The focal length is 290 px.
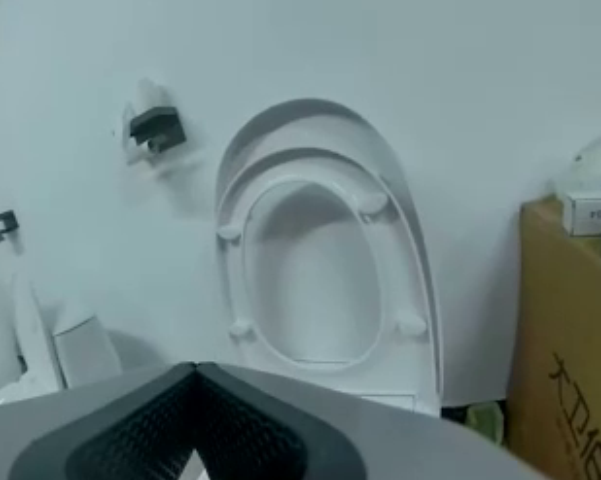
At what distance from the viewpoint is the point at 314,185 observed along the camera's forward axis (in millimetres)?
514

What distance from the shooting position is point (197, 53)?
615 millimetres

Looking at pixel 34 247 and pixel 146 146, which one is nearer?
pixel 146 146

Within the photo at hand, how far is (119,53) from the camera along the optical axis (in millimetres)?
636

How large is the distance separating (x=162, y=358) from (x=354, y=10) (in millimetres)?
1219

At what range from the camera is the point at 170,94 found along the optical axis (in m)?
0.66

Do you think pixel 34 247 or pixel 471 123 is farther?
pixel 34 247

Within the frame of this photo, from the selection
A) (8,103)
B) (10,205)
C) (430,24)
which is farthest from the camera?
(10,205)

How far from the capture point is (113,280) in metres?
0.93

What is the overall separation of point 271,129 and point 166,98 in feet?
1.21

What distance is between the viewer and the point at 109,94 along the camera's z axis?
68.6 cm

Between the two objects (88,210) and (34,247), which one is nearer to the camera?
(88,210)

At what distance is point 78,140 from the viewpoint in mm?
759

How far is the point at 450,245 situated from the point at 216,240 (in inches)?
19.80

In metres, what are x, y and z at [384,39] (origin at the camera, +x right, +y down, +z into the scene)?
(0.194, -0.398, 0.550)

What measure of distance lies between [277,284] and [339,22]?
55.4 centimetres

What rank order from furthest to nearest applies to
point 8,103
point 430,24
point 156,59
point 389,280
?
point 8,103 → point 156,59 → point 430,24 → point 389,280

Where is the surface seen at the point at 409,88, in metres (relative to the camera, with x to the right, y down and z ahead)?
(0.236, -0.298, 0.577)

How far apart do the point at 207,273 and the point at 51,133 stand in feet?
2.59

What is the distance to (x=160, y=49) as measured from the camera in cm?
62.1

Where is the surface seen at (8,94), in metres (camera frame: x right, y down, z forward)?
(-1.171, -0.620, 0.742)

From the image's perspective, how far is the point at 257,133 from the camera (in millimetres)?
523

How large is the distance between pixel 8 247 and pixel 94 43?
1202 millimetres
